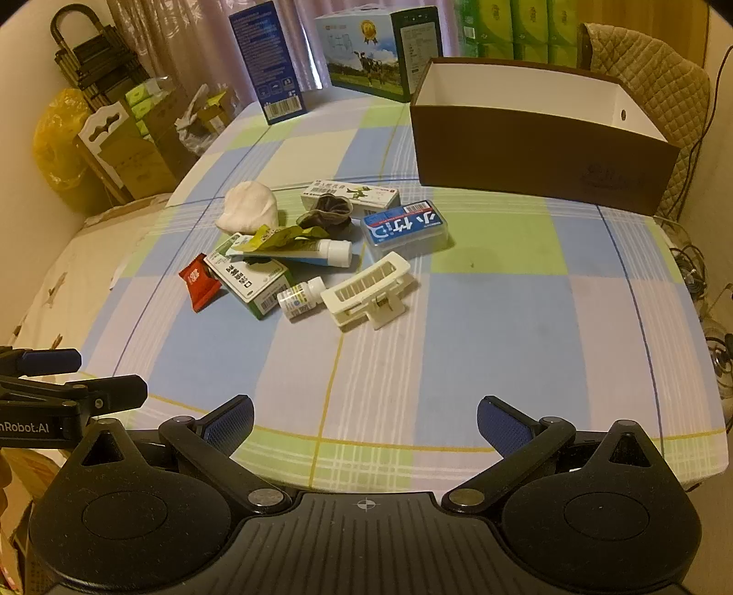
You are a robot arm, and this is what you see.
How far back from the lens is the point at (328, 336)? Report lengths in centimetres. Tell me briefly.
32.2 cm from the camera.
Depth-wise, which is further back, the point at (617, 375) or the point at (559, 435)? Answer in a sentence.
The farther one is the point at (617, 375).
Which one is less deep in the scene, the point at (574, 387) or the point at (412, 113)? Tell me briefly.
The point at (574, 387), by the look of it.
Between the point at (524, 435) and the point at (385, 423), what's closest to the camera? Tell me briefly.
Should be the point at (524, 435).
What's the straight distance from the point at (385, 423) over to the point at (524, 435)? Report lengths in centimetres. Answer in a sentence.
I get 18.4 cm.
